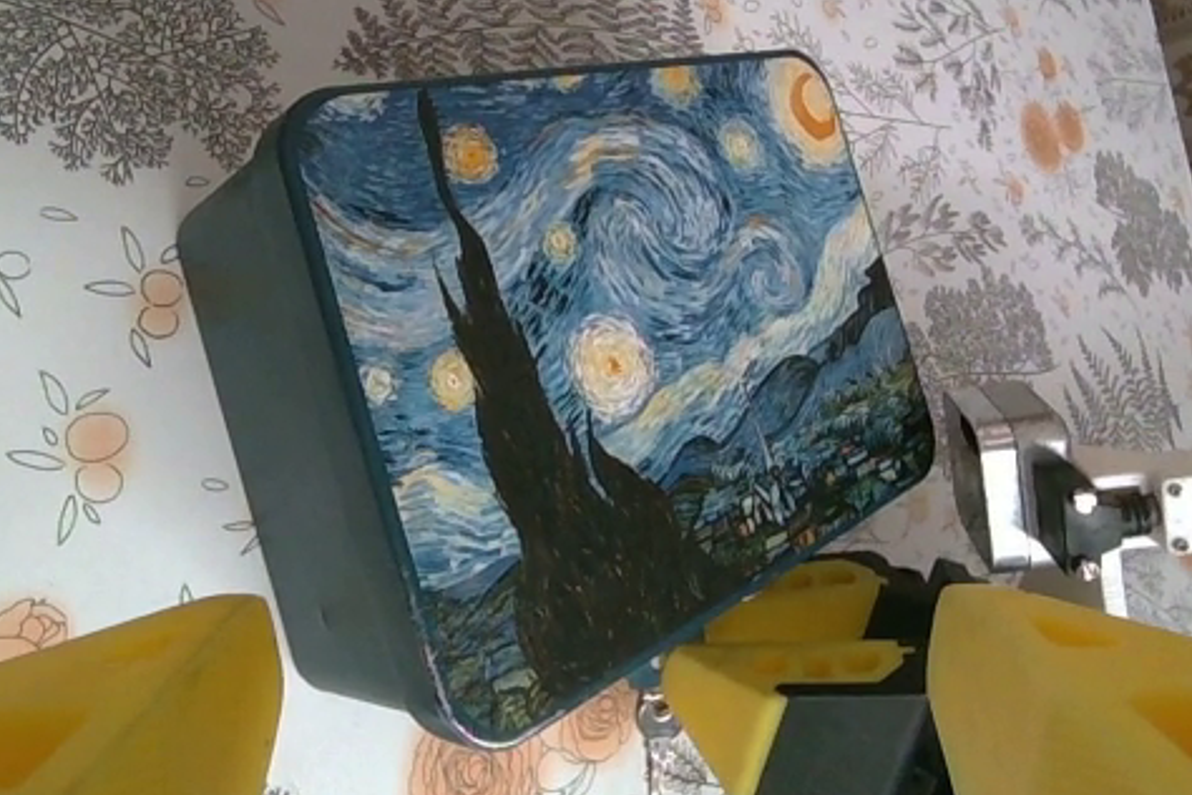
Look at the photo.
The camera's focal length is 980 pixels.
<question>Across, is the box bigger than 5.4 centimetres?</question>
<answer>yes</answer>
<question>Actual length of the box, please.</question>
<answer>around 18.2 centimetres</answer>
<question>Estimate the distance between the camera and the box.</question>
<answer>around 20.6 centimetres</answer>
